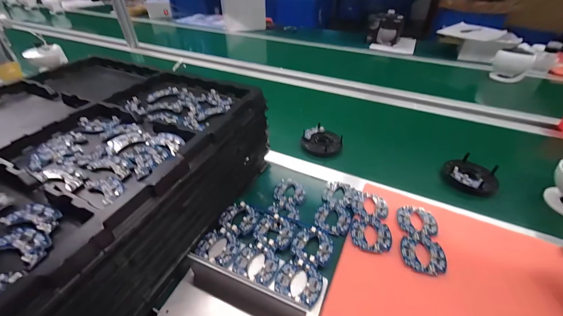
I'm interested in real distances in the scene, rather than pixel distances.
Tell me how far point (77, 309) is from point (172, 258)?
12.4 cm

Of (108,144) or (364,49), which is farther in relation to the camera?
(364,49)

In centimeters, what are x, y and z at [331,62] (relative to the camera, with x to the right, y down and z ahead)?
(30.8, -59.2, 155.3)

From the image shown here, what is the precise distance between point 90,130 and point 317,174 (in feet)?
1.449

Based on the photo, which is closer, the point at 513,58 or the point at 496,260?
the point at 496,260

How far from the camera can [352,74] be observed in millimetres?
1487

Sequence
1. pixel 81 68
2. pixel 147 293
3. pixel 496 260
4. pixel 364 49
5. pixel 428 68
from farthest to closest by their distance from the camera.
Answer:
pixel 364 49 → pixel 428 68 → pixel 81 68 → pixel 496 260 → pixel 147 293

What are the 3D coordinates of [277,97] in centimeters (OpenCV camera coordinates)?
(-2.0, -27.2, 112.5)

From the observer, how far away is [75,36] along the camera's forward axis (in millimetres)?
1076

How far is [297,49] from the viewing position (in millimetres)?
1661

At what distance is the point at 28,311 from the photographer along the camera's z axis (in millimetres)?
215

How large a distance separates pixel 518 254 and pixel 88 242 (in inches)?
23.94

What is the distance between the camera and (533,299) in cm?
38.9

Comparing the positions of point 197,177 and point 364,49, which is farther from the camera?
point 364,49

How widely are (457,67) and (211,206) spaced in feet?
3.975

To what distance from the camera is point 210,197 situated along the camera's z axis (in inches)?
16.75

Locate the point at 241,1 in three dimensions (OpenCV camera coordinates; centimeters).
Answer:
(-23.8, -92.8, 148.8)

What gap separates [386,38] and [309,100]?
0.630m

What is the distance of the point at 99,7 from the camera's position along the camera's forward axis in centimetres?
215.7

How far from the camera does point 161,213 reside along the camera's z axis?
1.063 feet

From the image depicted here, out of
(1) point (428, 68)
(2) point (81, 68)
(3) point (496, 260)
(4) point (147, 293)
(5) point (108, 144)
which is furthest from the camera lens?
(1) point (428, 68)

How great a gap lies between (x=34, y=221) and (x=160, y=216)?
0.127m

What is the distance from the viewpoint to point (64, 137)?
1.313ft
